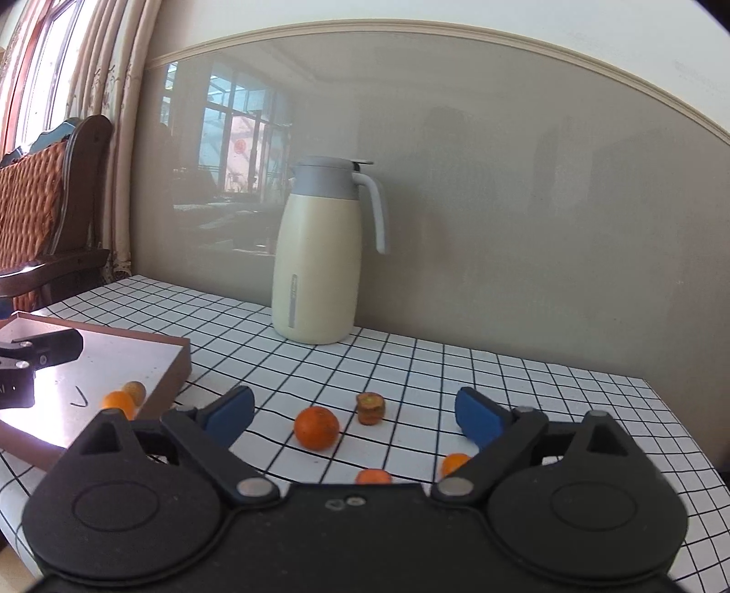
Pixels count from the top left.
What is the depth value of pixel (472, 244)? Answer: ~20.8 inches
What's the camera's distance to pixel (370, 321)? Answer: ~24.0 inches
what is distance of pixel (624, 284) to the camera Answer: ~18.4 inches
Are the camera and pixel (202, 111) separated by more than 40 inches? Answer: No
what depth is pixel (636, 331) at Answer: ~18.9 inches
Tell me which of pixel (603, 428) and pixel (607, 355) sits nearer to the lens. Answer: Pixel (603, 428)
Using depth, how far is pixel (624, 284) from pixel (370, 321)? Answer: ~18.9 inches
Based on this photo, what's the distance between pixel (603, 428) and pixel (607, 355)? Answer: ~23.4 inches
